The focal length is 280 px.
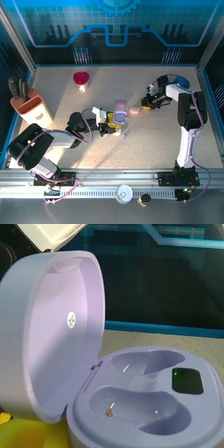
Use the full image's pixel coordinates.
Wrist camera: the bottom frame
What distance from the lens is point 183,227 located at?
0.604 meters

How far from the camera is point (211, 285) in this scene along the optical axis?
0.645 meters

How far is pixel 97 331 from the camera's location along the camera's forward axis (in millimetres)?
92

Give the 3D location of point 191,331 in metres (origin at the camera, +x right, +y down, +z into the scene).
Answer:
(0.206, -0.012, 0.689)

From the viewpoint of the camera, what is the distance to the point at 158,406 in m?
0.067

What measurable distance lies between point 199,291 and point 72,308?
24.77 inches

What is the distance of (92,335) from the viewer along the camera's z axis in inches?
3.59

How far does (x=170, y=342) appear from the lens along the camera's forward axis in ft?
1.983

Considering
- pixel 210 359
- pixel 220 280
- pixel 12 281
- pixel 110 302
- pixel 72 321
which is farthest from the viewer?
pixel 110 302

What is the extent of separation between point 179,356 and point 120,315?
647 millimetres

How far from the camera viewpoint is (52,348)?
7.1cm

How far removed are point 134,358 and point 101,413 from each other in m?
0.025

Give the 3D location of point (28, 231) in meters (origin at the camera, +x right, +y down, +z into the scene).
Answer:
(-0.087, -0.110, 0.291)

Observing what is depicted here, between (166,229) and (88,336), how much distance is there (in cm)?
59.6

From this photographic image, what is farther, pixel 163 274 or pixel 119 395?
pixel 163 274

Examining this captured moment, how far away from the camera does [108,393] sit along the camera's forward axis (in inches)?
2.79

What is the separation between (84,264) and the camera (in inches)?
3.27

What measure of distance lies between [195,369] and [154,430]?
0.022 m

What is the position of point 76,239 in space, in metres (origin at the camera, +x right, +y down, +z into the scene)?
(-0.086, -0.235, 0.668)

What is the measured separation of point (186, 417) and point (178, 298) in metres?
0.646

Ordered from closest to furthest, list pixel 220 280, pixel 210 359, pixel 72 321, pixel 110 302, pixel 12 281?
pixel 12 281, pixel 72 321, pixel 210 359, pixel 220 280, pixel 110 302

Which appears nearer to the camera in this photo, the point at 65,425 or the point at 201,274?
the point at 65,425

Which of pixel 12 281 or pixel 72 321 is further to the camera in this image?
pixel 72 321
